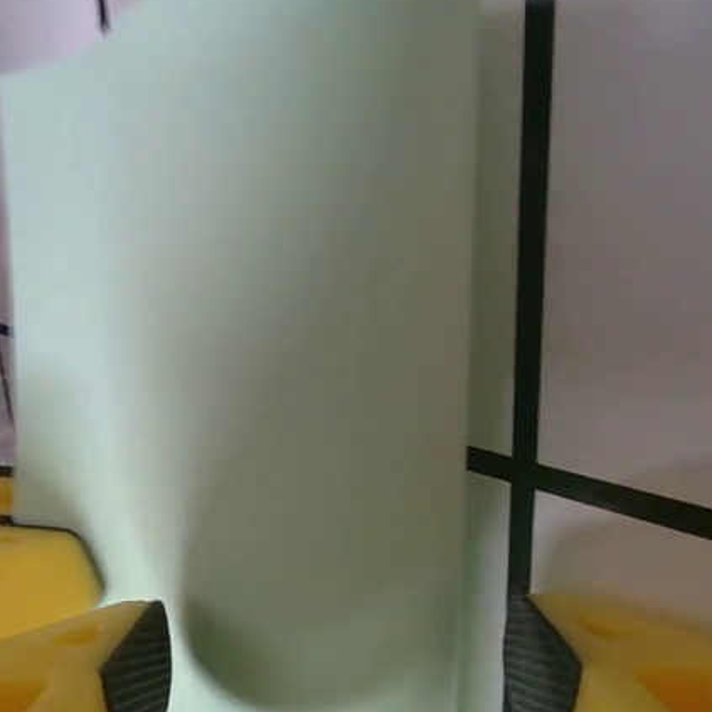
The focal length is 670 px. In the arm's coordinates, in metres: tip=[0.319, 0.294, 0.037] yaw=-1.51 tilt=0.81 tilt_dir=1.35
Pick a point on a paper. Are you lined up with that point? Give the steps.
Paper: at (243, 177)
Spot straight below the gripper: (395, 594)
Offset right in the image ≈ -0.032 m
Offset up in the image ≈ 0.062 m
Image right, in the arm's axes = (cos(yaw), sin(yaw)) = (cos(-1.51), sin(-1.51)) = (0.061, -0.998)
Image up, in the arm's axes = (-sin(yaw), cos(yaw)) = (0.998, 0.061)
Move = offset right · image right + offset up · image up = -0.032 · (0.061, -0.998) + 0.062 · (0.998, 0.061) = (0.060, 0.036) m
Target = tip + move = (0.319, 0.294) + (0.060, 0.036) = (0.379, 0.330) m
Length of the move = √(0.060² + 0.036²) = 0.070 m
Lined up (within 0.02 m)? 0.070 ≥ 0.02, so no
